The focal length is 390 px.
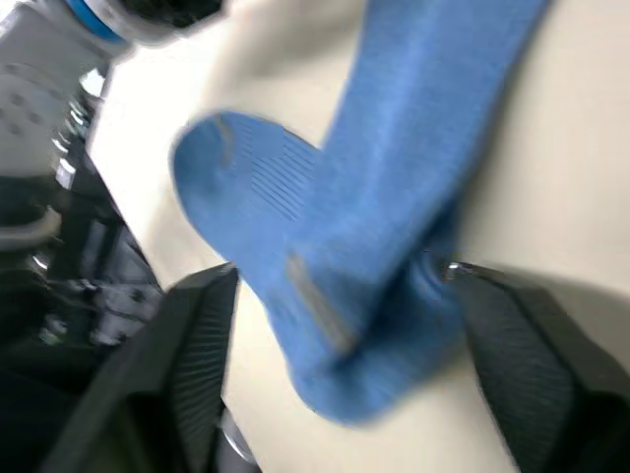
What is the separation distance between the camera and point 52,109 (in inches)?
9.00

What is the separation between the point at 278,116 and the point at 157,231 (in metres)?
0.17

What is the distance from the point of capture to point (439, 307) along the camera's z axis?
0.10 metres

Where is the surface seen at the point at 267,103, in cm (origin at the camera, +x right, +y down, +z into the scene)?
(-2.7, -7.3, 21.6)

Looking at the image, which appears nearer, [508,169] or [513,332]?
[513,332]

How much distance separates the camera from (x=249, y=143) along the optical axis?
21.7 centimetres

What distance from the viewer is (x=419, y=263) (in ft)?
0.35

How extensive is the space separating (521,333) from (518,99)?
7.0 centimetres

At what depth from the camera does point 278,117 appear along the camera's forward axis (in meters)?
0.20

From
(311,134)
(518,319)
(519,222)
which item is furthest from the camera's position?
(311,134)

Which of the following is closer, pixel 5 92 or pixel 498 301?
pixel 498 301

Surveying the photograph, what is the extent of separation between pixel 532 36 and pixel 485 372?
0.09 meters

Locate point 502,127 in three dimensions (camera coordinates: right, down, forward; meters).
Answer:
(0.053, -0.030, 0.108)

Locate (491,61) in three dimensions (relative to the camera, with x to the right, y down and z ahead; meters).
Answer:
(0.050, -0.049, 0.107)

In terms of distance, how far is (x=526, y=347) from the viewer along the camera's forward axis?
6.8cm

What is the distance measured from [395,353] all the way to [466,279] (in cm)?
3.2

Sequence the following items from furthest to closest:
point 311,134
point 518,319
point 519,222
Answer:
point 311,134, point 519,222, point 518,319

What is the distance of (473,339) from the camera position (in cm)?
8.9

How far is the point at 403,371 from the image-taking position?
10.7 centimetres

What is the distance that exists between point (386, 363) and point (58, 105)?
0.24m

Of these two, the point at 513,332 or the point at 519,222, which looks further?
the point at 519,222

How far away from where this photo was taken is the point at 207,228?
229 millimetres
